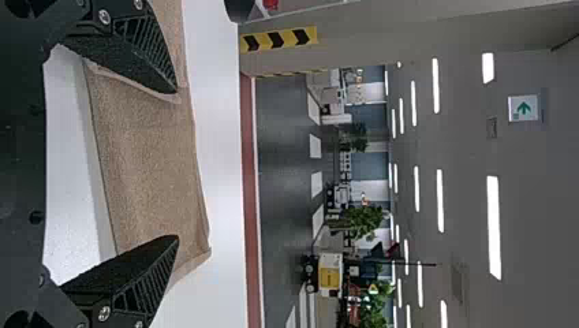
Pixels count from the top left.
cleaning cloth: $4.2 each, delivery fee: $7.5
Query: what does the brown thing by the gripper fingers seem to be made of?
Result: it looks like soft fabric.
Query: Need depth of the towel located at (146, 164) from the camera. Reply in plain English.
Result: Seen from the camera, the towel located at (146, 164) lies at a depth of 34 cm.
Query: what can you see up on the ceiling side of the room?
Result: long white strip lights and a sign with a green arrow
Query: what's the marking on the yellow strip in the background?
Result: it has black chevron arrows on it.
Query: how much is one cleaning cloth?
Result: one cleaning cloth costs $4.2.
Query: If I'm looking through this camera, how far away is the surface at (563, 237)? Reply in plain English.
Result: The camera is separated from the surface at (563, 237) by 243 cm.
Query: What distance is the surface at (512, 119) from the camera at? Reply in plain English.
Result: In camera coordinates, the surface at (512, 119) has a depth of 264 cm.
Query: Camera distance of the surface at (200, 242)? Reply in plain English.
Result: The camera sees the surface at (200, 242) at a depth of 44 cm.
